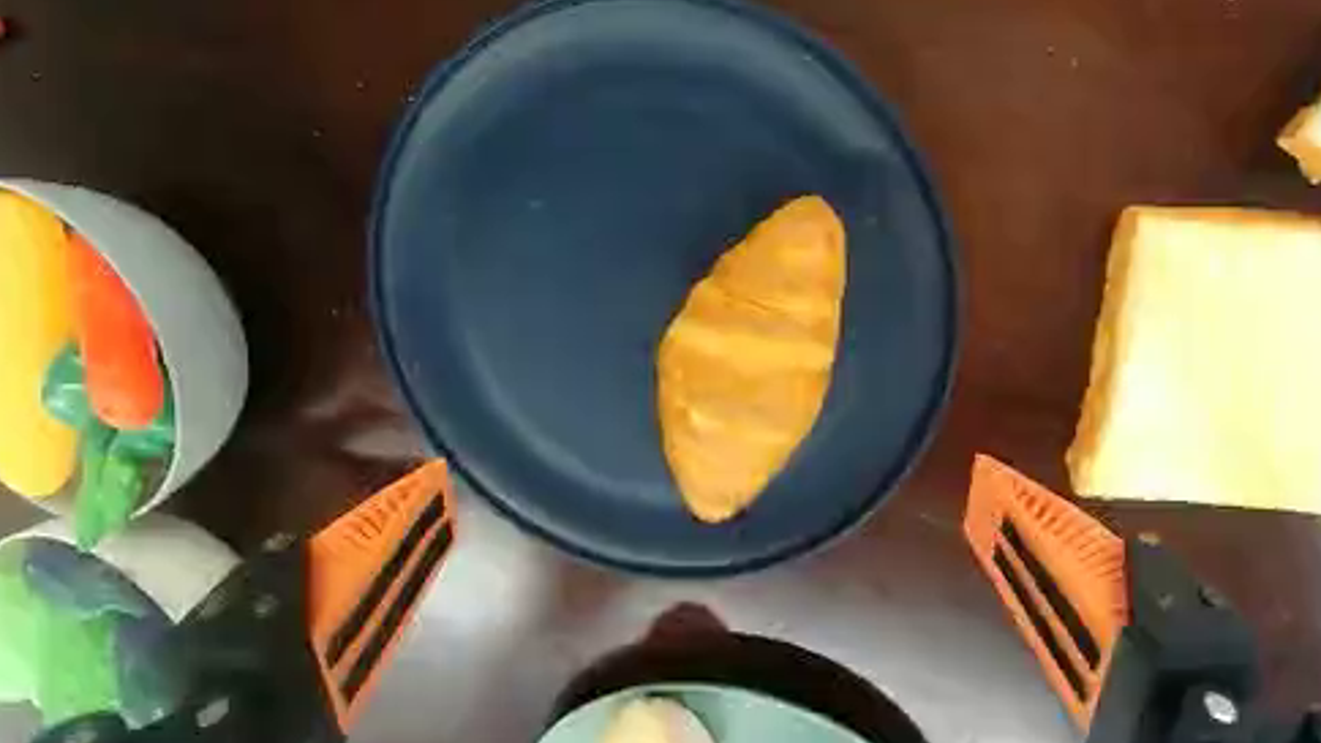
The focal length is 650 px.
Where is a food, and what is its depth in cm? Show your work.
Position in the image: (744, 363)
Edges: (676, 477), (841, 220)
Span in the image = sqrt((841 - 676)**2 + (477 - 220)**2) = 305 px
Physical span ~ 12.2 cm
Distance = focal length * physical span / span in the image = 650 * 12.2 / 305 = 26.0 cm
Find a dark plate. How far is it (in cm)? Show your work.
Position in the image: (573, 170)
Edges: (526, 7), (800, 554)
Span in the image = sqrt((800 - 526)**2 + (554 - 7)**2) = 612 px
Physical span ~ 25.6 cm
Distance = focal length * physical span / span in the image = 650 * 25.6 / 612 = 27.2 cm
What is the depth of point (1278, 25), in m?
0.214
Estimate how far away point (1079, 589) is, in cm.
12.8
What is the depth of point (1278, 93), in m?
0.219
